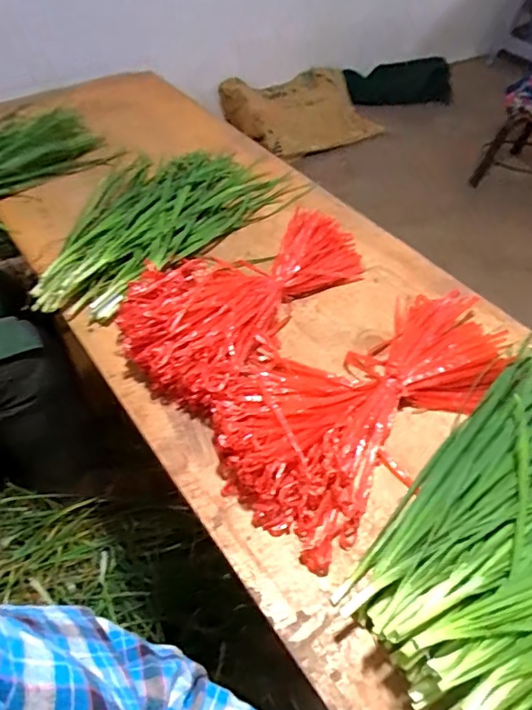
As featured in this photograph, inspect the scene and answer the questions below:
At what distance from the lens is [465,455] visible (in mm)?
480

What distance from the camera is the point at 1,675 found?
0.195 metres

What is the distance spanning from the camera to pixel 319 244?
2.139 ft

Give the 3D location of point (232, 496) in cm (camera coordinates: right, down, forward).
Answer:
(-3.2, 13.5, 48.1)

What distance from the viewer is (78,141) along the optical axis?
0.865m

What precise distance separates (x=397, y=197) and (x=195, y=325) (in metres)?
1.439

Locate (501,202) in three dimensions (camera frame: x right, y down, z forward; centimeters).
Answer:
(84.1, -54.2, 179.6)

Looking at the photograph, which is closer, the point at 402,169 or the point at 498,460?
the point at 498,460

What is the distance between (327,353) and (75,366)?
0.605 meters

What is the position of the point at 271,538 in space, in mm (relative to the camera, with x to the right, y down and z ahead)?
(5, 166, 455)

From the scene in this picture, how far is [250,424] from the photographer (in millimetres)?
473

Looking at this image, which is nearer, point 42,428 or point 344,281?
point 344,281

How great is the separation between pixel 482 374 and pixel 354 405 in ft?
0.504

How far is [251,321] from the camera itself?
22.52 inches

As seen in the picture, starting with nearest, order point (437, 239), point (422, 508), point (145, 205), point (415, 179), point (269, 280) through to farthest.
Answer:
point (422, 508) < point (269, 280) < point (145, 205) < point (437, 239) < point (415, 179)

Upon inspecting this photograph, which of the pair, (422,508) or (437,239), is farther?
(437,239)

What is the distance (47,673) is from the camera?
0.707ft

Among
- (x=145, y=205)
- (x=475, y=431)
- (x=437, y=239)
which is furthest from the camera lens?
(x=437, y=239)

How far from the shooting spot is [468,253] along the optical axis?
1.617m

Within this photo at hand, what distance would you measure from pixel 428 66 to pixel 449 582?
7.267 ft

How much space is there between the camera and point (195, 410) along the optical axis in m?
0.538

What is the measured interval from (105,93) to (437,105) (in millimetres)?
1837

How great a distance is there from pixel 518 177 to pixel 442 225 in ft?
1.379
